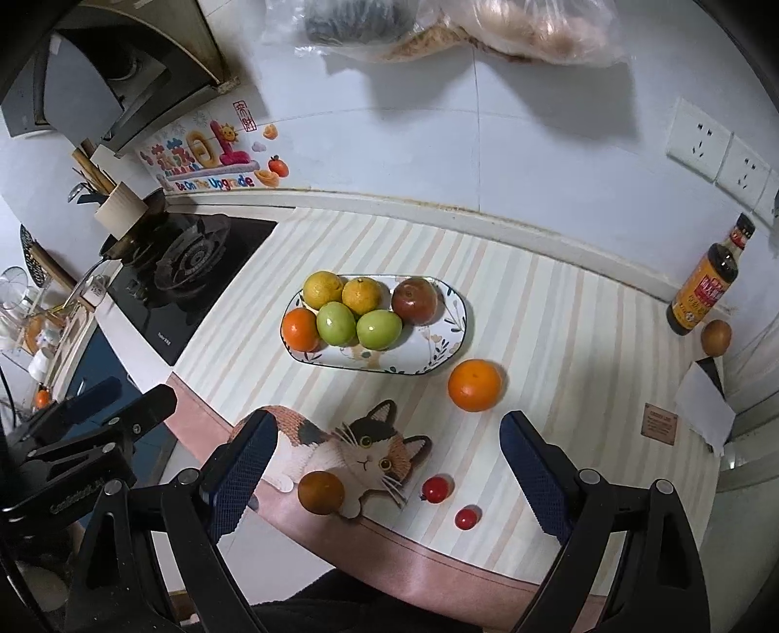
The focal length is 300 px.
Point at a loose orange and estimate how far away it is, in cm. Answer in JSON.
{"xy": [474, 385], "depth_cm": 33.2}
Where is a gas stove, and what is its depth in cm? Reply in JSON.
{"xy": [190, 263], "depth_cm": 62.7}
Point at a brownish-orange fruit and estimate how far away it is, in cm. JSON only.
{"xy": [321, 492], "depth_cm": 29.9}
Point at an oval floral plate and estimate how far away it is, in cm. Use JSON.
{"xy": [450, 341], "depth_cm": 40.2}
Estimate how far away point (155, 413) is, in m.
0.124
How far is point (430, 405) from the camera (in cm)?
37.9
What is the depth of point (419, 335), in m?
0.424
